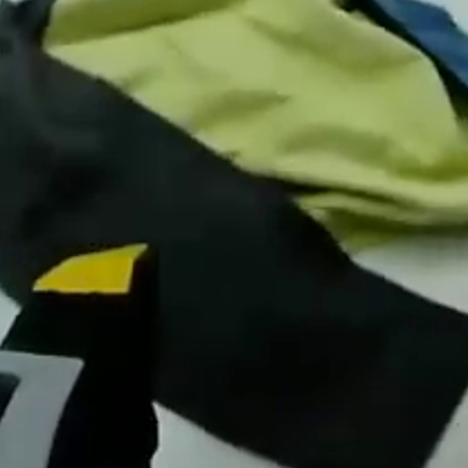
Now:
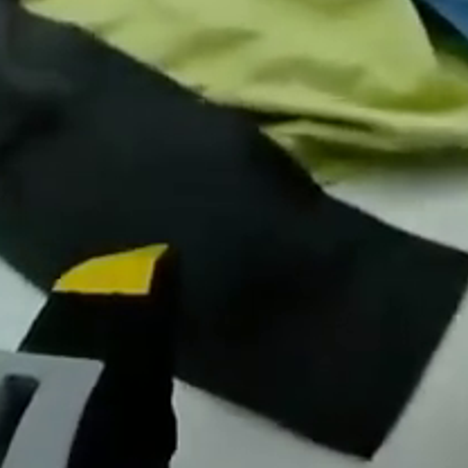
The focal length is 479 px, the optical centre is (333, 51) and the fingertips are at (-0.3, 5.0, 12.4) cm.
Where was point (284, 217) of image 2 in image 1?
[315, 286]
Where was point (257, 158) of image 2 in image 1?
[287, 228]
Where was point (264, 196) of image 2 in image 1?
[296, 267]
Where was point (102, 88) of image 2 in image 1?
[130, 146]
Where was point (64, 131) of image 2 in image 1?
[94, 195]
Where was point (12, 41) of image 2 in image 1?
[37, 89]
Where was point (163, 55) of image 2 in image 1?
[191, 115]
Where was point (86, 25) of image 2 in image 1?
[112, 78]
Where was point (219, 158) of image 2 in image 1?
[253, 229]
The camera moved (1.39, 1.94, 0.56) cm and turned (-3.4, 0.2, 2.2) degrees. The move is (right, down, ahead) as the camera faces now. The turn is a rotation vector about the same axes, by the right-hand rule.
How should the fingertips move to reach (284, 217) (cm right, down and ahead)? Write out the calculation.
In image 1: (315, 286)
Lens distortion: noticeable, but triangulation still works here
With the camera's turn undone = (315, 286) rotated by (3.4, -0.2, -2.2) degrees = (322, 252)
Disparity in x = 322 − 284 = 38 px
Pixels from centre = 322 − 333 = -11 px
Depth = (focal length × move right − pixels from centre × move ahead) ÷ disparity = (479 × 1.39 − (-11) × 0.56) ÷ 38 = (665.81 − (-6.16)) ÷ 38 = 671.97 ÷ 38 = 17.7 cm
Right of the camera ≈ -1.9 cm
Down from the camera ≈ 6.4 cm
Offset = (right, down, depth) − fingertips = (-1.9, 6.4, 17.7) − (-0.3, 5.0, 12.4) = (-1.6, 1.4, 5.3) cm
Between the fingers? no
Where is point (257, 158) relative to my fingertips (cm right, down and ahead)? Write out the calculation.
In image 1: (287, 228)
Lens distortion: too large to triangulate
Estimated depth ≈ 17.7 cm
Right of the camera ≈ -2.9 cm
Down from the camera ≈ 4.1 cm
Offset = (right, down, depth) − fingertips = (-2.9, 4.1, 17.7) − (-0.3, 5.0, 12.4) = (-2.6, -0.9, 5.3) cm
Between the fingers? no
